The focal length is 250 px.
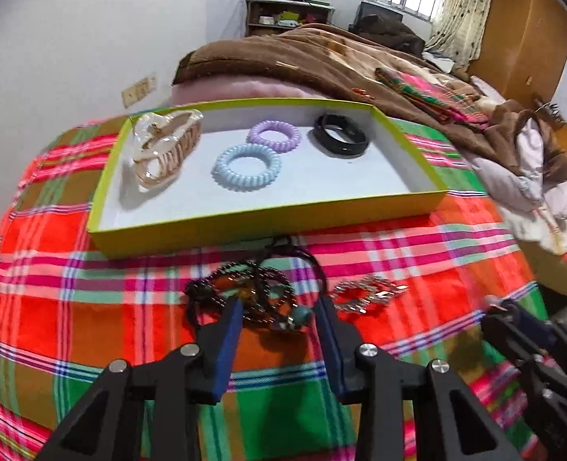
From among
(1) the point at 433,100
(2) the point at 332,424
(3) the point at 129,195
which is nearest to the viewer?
(2) the point at 332,424

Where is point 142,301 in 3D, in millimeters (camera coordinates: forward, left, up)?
(127, 85, -43)

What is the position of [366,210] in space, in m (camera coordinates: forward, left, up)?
(0.170, -0.059, 0.014)

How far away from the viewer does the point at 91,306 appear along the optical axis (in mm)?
117

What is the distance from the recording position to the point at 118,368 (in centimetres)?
5.9

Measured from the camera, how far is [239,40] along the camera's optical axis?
428 mm

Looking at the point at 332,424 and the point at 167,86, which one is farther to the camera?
the point at 167,86

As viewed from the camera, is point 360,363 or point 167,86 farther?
point 167,86

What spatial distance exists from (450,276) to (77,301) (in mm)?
277

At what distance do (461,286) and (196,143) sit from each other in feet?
0.87

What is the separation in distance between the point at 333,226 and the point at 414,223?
7.9cm

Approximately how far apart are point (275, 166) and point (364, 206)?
8.0cm

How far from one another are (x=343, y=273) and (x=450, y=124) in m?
0.59

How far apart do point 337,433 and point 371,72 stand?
2.819ft

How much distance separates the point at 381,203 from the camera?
166 millimetres

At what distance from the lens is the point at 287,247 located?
0.16 meters

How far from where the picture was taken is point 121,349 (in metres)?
0.11

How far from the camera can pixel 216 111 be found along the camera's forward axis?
226mm

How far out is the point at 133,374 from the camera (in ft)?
0.20

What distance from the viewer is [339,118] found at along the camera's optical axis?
258 mm

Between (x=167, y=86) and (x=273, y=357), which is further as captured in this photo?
(x=167, y=86)

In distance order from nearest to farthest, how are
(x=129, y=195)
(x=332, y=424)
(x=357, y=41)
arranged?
(x=332, y=424) < (x=129, y=195) < (x=357, y=41)

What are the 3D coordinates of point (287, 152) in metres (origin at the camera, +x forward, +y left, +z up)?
(0.226, -0.004, 0.073)
